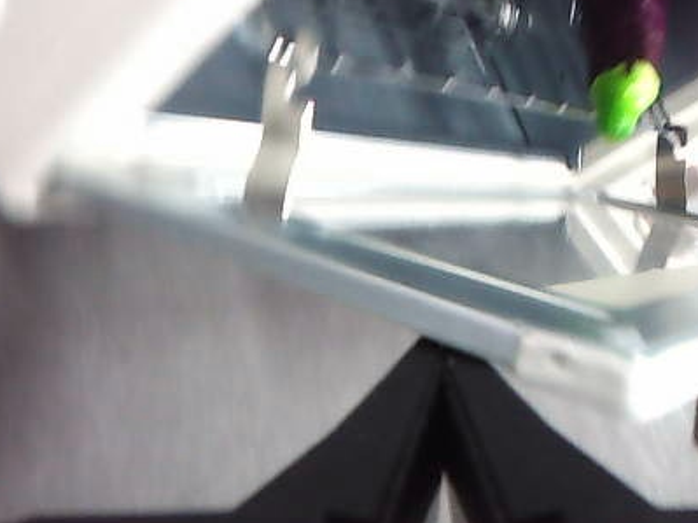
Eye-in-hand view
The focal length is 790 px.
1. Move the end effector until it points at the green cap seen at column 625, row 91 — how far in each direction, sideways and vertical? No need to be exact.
Right by 7 cm / up by 1 cm
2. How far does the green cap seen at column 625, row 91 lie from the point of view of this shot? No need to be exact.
29 cm
